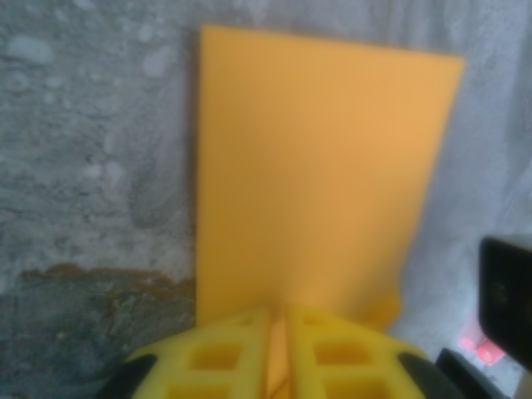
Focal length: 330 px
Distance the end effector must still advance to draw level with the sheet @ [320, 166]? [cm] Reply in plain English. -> It's 0.8 cm.
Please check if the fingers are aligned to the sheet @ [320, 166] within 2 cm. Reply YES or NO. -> NO
